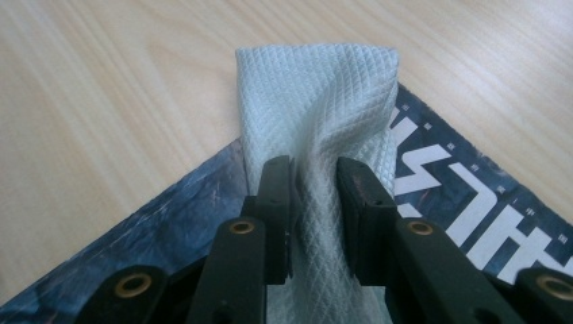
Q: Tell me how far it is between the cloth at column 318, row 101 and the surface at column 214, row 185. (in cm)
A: 5.4 centimetres
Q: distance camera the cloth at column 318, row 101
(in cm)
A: 10.8 centimetres
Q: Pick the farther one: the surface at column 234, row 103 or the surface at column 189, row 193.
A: the surface at column 234, row 103
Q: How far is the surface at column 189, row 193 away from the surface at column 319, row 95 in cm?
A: 6.5 centimetres
